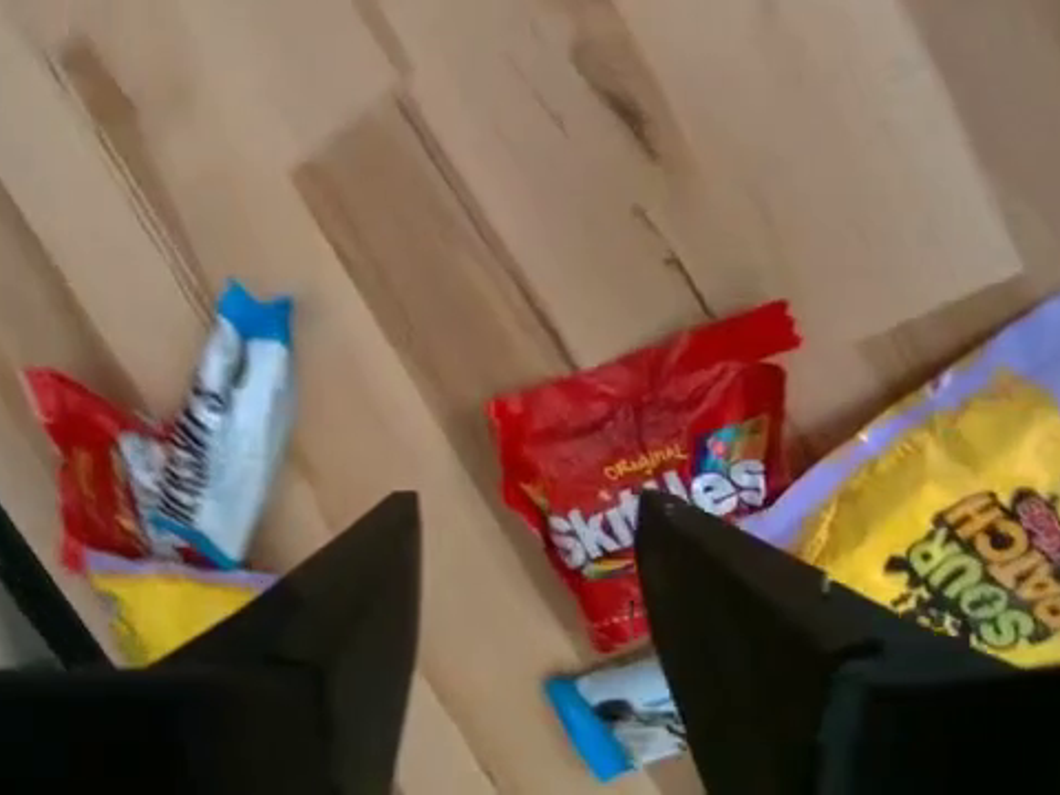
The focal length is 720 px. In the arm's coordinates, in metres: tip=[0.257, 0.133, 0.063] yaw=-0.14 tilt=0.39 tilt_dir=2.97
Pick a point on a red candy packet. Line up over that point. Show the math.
Red candy packet: at (661, 420)
Going straight down, the gripper lands at: (628, 382)
Offset right in the picture ~ 0.008 m
Offset up in the picture ~ -0.008 m
Picture right, in the arm's axes = (cos(yaw), sin(yaw)) = (cos(-0.14), sin(-0.14)) = (0.990, -0.140)
Picture up, in the arm's axes = (-sin(yaw), cos(yaw)) = (0.140, 0.990)
Move = offset right * picture right + offset up * picture up = 0.008 * (0.990, -0.140) + (-0.008) * (0.140, 0.990) = (0.007, -0.009) m
Goal = tip + move = (0.257, 0.133) + (0.007, -0.009) = (0.264, 0.124) m
Length of the move = sqrt(0.007**2 + (-0.009)**2) = 0.011 m
Already lined up (within 0.02 m)? 0.011 < 0.02, so yes
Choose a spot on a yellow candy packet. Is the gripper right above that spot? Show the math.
Yellow candy packet: at (979, 515)
Going straight down, the gripper lands at: (628, 382)
Offset right in the picture ~ 0.075 m
Offset up in the picture ~ -0.020 m
Picture right, in the arm's axes = (cos(yaw), sin(yaw)) = (cos(-0.14), sin(-0.14)) = (0.990, -0.140)
Picture up, in the arm's axes = (-sin(yaw), cos(yaw)) = (0.140, 0.990)
Move = offset right * picture right + offset up * picture up = 0.075 * (0.990, -0.140) + (-0.020) * (0.140, 0.990) = (0.071, -0.030) m
Goal = tip + move = (0.257, 0.133) + (0.071, -0.030) = (0.328, 0.103) m
Length of the move = sqrt(0.071**2 + (-0.030)**2) = 0.077 m
Lined up (within 0.02 m)? 0.077 >= 0.02, so no
